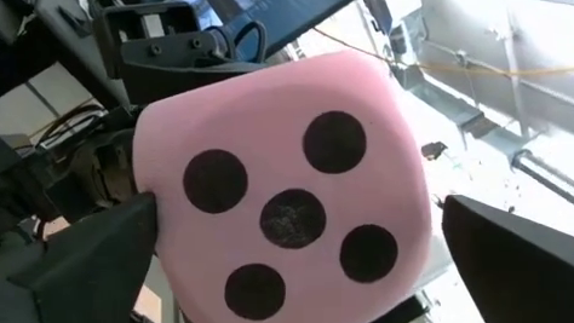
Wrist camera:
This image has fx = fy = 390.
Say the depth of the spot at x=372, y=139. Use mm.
About 106 mm.
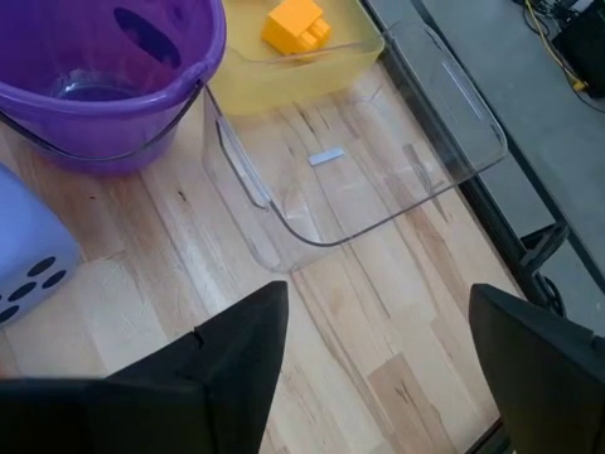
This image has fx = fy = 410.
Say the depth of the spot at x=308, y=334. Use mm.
About 359 mm.
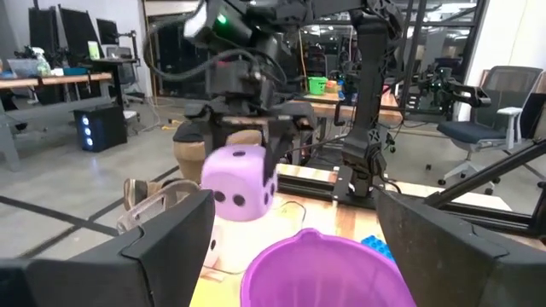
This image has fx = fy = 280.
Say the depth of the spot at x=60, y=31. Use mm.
About 3016 mm.
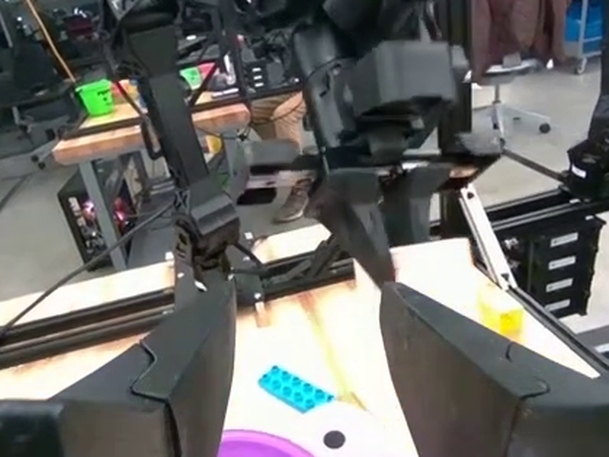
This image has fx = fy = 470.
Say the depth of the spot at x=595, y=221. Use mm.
About 753 mm.
